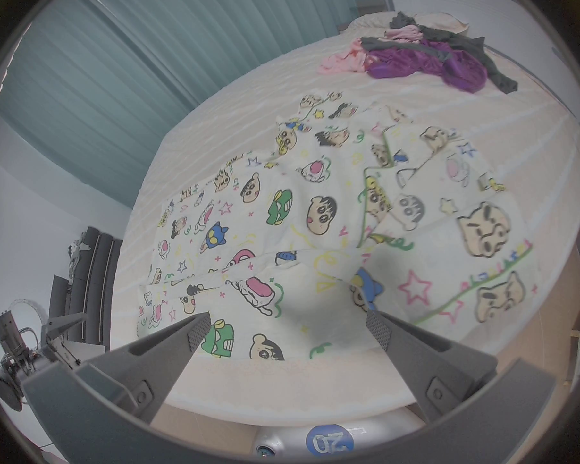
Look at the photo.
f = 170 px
Depth to the point at 353,165, please. In millimeters, please. Roughly is fine. Write numbers in words.
one hundred ninety-one millimetres
Which is farther away in this picture, the point at 172,113 or the point at 353,147?
the point at 172,113
How far off is the point at 286,257 from whoever took this picture, in millimeters? Roughly is fine. Write numbers in words.
one hundred sixty-five millimetres
distance camera the point at 435,224
In millimeters, please. Roughly is fine. Write numbers in words.
one hundred twenty-eight millimetres
The point at 334,227 — depth, in millimeters? Roughly is fine. Write numbers in words.
one hundred sixty-six millimetres
